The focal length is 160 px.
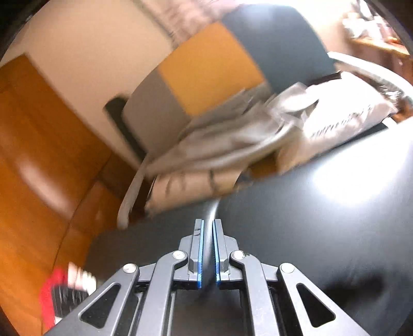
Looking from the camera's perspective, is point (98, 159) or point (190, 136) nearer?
point (190, 136)

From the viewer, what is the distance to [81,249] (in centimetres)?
71.4

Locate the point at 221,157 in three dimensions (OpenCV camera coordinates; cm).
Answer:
(5.1, -7.5, 52.5)

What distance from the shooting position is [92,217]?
2.839ft

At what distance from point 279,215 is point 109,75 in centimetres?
115.1

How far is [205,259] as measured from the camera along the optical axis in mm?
209

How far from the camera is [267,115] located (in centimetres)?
45.6

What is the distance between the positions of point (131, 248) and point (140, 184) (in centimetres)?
46.0

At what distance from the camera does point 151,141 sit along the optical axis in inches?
33.07

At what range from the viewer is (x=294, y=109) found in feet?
1.24

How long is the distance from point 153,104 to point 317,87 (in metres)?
0.73

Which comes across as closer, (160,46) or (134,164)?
(160,46)

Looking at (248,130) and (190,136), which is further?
(190,136)

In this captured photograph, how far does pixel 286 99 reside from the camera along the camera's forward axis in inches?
16.25

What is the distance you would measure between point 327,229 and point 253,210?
112 millimetres

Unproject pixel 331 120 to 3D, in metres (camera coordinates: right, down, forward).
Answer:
(0.362, -0.170, 0.328)

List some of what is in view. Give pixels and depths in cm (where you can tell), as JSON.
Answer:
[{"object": "white printed bag", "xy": [342, 113]}, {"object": "dark table", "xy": [322, 232], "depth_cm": 13.9}]

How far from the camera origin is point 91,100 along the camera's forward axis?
0.83 metres
